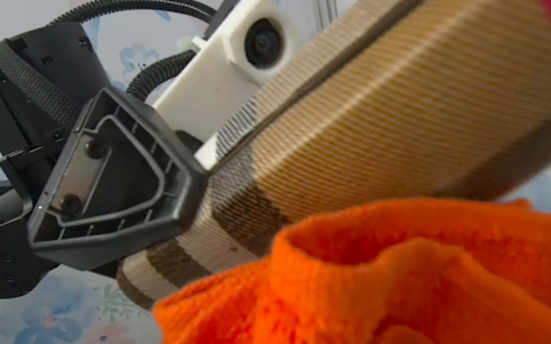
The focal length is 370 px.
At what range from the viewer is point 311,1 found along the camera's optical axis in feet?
2.682

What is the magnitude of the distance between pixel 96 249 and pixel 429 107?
111 millimetres

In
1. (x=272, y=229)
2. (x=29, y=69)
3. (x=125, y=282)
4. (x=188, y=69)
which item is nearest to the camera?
(x=272, y=229)

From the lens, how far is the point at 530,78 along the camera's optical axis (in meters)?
0.061

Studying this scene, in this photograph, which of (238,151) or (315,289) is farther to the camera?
(238,151)

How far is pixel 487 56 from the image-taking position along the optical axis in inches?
2.43

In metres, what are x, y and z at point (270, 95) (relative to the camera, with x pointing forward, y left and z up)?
(0.098, 0.001, 0.018)

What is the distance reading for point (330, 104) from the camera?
0.256 ft

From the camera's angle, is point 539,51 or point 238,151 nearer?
point 539,51

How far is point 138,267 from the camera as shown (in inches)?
4.69

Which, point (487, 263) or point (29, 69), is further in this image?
point (29, 69)

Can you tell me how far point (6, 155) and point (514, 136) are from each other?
9.85 inches

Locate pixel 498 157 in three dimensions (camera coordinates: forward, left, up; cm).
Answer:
(7.1, -4.4, 0.2)

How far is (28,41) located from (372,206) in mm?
217

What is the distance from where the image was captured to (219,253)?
0.355ft

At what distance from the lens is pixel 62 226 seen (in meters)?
0.135

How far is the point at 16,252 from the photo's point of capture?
23.3 cm

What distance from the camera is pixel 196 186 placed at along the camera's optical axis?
0.342ft

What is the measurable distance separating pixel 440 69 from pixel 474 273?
0.038 meters

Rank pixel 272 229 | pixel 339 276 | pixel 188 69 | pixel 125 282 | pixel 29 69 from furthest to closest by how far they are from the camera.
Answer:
pixel 29 69 > pixel 188 69 > pixel 125 282 > pixel 272 229 > pixel 339 276

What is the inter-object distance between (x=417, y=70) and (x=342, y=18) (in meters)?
0.025

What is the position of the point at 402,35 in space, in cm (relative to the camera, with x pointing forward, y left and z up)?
(7.0, -2.3, 2.3)
